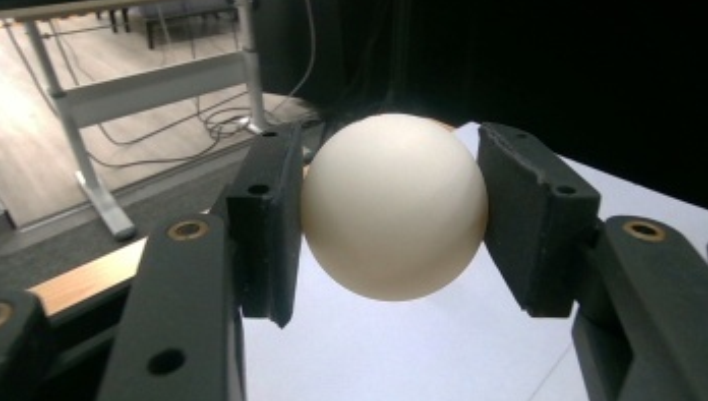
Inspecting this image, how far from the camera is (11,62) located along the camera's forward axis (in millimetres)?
3091

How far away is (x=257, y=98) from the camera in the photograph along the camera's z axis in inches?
81.26

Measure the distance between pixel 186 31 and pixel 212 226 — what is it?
4061 millimetres

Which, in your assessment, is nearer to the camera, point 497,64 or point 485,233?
point 485,233

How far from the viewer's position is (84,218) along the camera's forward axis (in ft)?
5.269

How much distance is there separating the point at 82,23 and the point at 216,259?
14.901 ft

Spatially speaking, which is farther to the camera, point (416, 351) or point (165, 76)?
point (165, 76)

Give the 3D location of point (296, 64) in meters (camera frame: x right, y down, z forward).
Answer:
(-0.273, -0.645, 2.087)

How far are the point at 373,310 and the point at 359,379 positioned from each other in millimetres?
69

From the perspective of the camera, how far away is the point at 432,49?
158.0 centimetres

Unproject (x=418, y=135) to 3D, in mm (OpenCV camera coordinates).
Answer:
(16, -16, 108)

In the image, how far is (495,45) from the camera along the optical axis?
138.0 centimetres

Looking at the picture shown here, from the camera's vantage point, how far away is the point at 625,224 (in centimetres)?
7.7

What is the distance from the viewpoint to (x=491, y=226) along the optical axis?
0.107 m

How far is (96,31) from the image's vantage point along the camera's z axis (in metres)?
3.734

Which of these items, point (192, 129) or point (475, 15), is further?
point (192, 129)

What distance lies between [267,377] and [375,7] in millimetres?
1604
